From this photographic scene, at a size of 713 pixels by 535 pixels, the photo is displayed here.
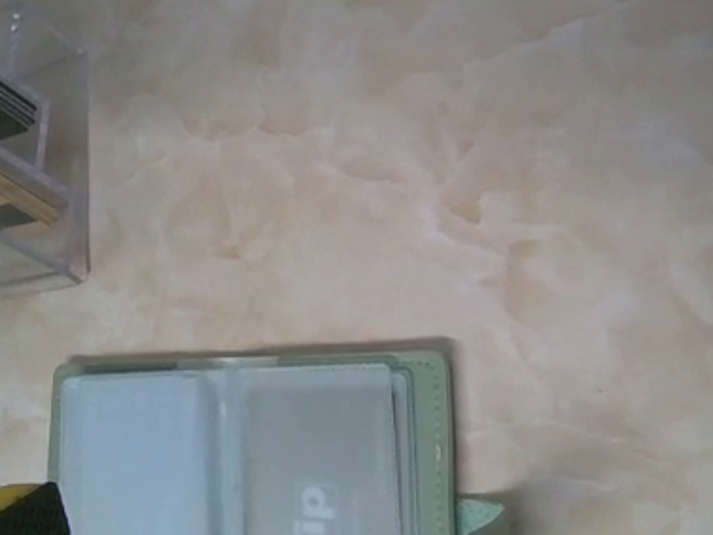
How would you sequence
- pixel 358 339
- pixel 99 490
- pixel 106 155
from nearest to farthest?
pixel 358 339
pixel 99 490
pixel 106 155

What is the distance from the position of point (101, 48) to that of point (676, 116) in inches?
8.66

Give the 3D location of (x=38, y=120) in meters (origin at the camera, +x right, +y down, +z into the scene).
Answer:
(-0.121, -0.057, 0.294)

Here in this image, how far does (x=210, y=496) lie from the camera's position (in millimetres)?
245

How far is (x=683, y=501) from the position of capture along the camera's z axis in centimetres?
17.9

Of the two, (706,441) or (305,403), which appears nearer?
(706,441)

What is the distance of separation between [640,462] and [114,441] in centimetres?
17.6

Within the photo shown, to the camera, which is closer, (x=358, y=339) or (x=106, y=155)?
(x=358, y=339)

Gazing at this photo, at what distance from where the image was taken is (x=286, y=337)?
0.242 metres

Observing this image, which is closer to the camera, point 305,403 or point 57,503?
point 57,503

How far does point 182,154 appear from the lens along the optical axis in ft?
0.892

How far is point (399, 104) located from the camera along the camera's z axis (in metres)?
0.229

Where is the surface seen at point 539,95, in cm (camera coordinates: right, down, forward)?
(5.2, -4.9, 20.6)

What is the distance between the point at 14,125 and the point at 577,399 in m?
0.224

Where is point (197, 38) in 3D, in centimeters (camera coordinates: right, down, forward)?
(-5.7, -8.3, 27.3)

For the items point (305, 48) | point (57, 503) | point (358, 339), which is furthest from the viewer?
point (305, 48)

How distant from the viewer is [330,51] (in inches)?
9.59

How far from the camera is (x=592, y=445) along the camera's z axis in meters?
0.191

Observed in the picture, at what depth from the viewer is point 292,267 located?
244 mm

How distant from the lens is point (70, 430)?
0.921ft

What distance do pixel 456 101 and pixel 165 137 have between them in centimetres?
11.5

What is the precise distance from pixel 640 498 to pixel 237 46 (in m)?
0.194

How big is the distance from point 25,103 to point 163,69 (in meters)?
0.055
